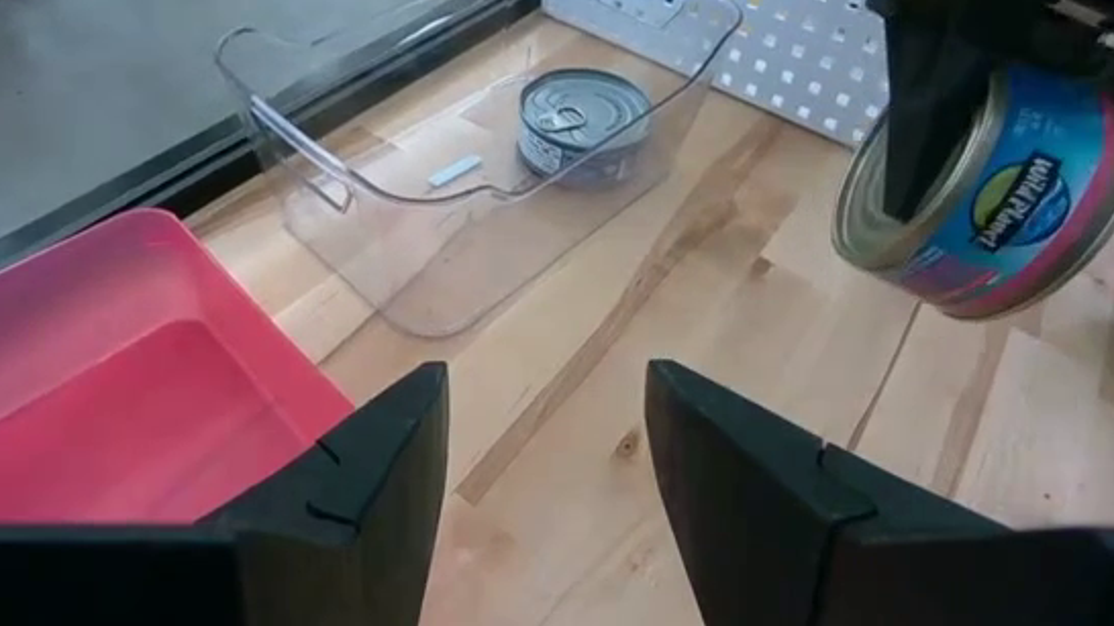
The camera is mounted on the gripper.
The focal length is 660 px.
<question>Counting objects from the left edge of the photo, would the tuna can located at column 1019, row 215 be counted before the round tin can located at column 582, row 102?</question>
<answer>no</answer>
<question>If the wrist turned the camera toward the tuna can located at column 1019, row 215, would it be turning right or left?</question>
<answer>right</answer>
